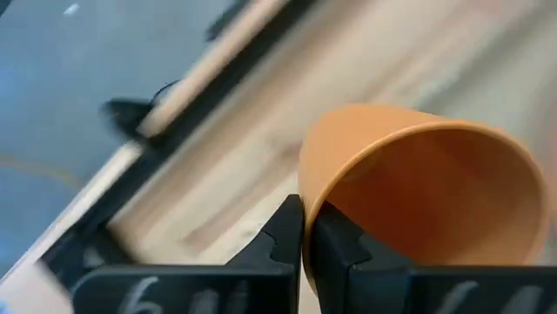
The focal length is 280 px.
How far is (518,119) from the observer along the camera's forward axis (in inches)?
9.22

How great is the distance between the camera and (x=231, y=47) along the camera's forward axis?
260 millimetres

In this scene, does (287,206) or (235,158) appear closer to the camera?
(287,206)

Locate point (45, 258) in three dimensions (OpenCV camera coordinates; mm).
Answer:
(-254, 107, 302)

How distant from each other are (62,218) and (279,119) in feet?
0.883

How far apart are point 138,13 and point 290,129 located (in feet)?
4.066

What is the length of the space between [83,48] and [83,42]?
0.026 metres

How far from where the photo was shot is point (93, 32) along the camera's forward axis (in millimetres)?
1225

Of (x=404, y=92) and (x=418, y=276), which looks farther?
(x=404, y=92)

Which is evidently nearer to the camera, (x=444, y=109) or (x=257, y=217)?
(x=444, y=109)

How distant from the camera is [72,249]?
0.977ft

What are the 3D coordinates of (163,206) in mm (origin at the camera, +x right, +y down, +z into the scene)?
(-124, 49, 297)

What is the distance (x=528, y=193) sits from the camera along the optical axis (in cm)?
9.0

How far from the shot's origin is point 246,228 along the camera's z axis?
0.929 ft

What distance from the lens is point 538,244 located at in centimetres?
8.9

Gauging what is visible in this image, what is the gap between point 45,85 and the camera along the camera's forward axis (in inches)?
51.07

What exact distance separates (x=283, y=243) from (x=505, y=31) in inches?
10.91

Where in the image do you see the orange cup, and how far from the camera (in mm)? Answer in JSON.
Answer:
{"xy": [418, 187], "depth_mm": 132}
